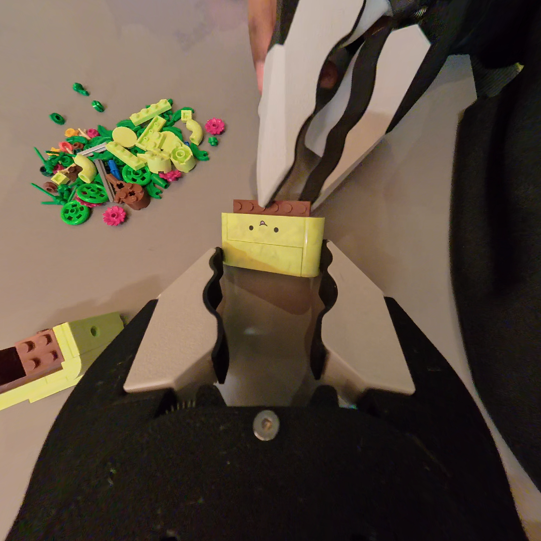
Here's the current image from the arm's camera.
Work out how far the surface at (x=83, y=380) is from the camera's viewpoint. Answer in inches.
2.5
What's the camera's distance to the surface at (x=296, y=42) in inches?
3.5
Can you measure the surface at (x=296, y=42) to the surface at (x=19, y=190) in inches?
8.4
